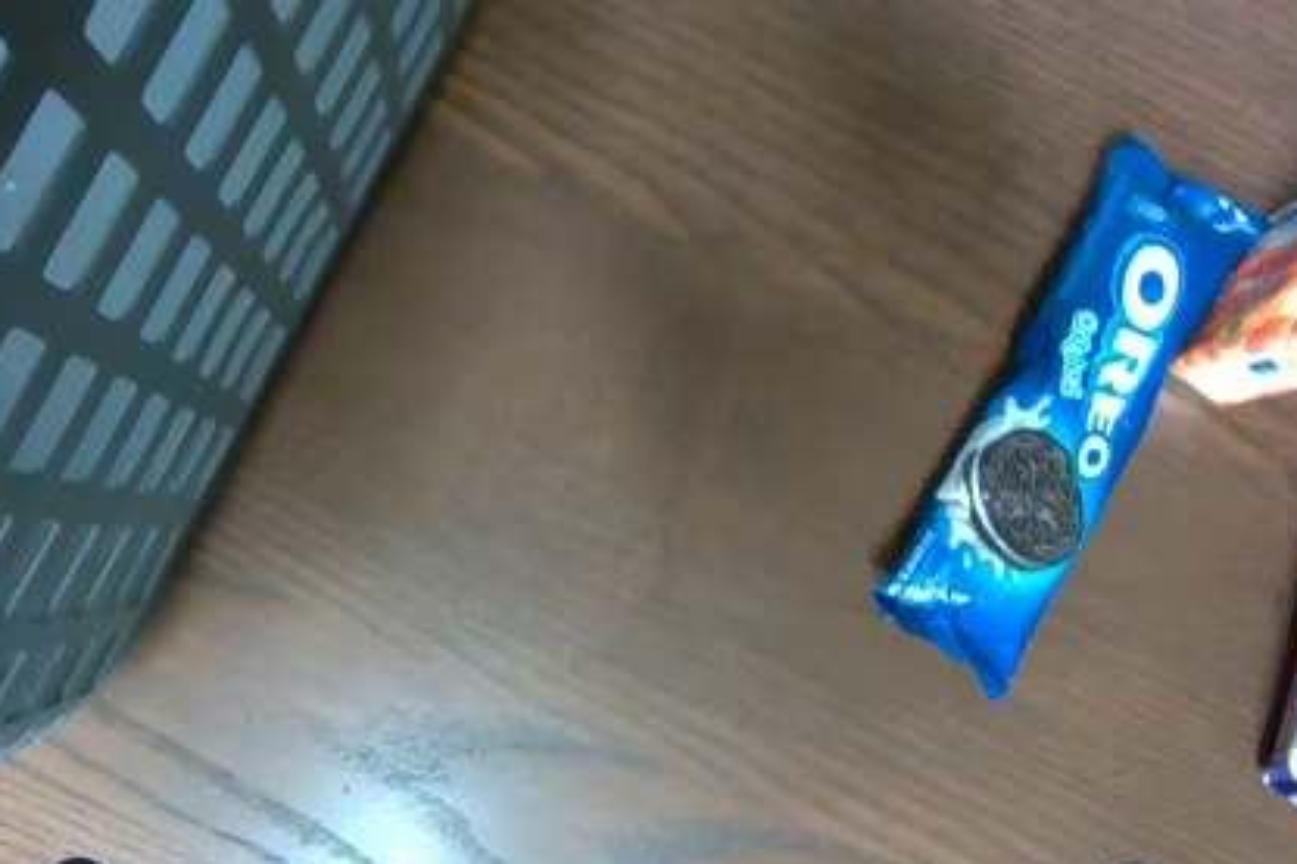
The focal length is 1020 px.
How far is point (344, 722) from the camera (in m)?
0.367
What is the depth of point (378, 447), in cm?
37.1
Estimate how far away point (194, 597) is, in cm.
36.8
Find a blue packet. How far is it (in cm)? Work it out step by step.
Position in the image: (1167, 235)
Edges: (935, 639), (1191, 182)
Span in the image = √((1191 − 935)² + (639 − 182)²) = 524 px
Physical span ≈ 18.9 cm
Distance = focal length × physical span / span in the image = 1020 × 18.9 / 524 = 36.8 cm
